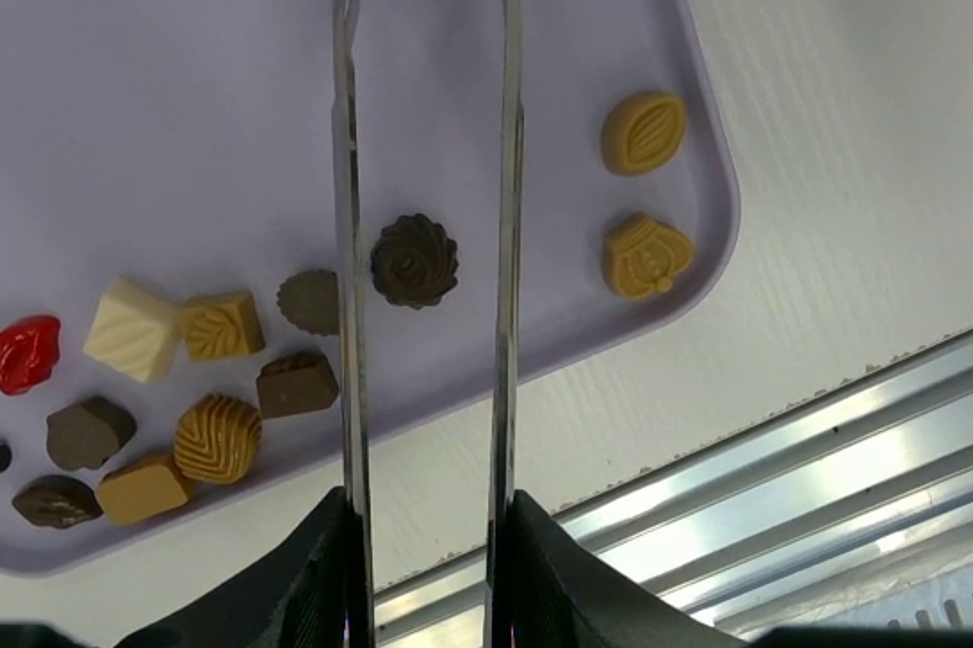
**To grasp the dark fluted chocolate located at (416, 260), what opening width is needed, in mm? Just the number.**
28

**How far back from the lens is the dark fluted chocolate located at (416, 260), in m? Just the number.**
0.212

